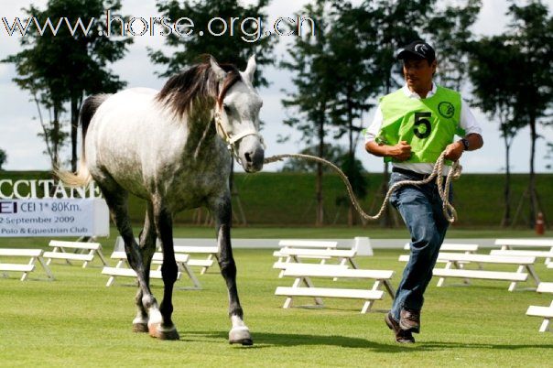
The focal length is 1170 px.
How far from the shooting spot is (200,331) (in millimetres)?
11602

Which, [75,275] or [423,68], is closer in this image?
[423,68]

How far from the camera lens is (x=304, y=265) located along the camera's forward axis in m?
16.5

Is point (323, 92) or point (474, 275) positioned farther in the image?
point (323, 92)

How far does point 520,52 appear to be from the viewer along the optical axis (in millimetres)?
59781

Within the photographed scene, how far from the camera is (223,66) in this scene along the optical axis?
410 inches

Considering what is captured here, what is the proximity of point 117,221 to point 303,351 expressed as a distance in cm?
343

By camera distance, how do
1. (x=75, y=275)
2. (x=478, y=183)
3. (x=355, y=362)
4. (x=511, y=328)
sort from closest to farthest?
(x=355, y=362), (x=511, y=328), (x=75, y=275), (x=478, y=183)

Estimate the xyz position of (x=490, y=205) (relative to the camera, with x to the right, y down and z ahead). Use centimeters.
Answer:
(1293, 130, 7075)

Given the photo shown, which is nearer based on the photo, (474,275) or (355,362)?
(355,362)

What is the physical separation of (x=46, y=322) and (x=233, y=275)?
280 centimetres

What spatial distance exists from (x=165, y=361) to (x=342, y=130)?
53.2 meters

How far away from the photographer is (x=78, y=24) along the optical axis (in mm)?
56625

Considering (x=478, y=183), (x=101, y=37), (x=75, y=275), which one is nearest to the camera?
(x=75, y=275)

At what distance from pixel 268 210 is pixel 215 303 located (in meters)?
53.9

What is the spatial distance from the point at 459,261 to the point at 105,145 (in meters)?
10.3

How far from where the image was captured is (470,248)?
2284 cm

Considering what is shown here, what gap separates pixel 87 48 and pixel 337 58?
13.0 m

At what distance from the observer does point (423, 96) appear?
10.3 m

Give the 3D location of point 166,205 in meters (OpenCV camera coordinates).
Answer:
(-1.02, 0.20, 10.83)

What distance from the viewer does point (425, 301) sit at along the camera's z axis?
664 inches

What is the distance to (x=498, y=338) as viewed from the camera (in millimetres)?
11469

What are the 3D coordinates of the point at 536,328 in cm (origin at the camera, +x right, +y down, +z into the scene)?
(287, 159, 1291)
